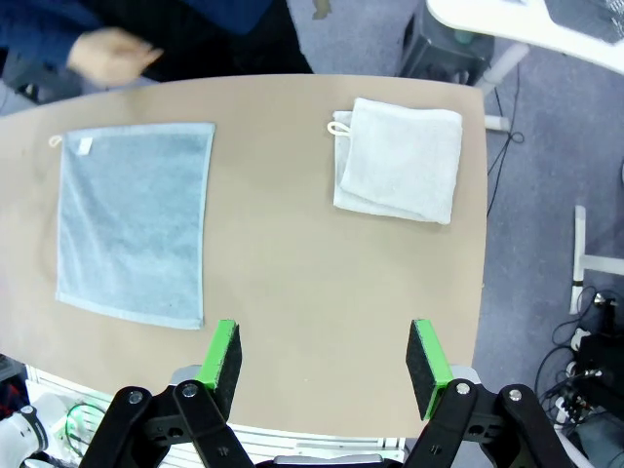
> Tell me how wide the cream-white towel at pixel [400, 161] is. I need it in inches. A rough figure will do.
7 inches
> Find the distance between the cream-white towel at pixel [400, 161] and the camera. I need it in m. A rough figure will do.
0.50 meters
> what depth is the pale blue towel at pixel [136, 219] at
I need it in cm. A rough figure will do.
56 centimeters
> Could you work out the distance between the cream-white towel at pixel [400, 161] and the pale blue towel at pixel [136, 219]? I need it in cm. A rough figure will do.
45 centimeters
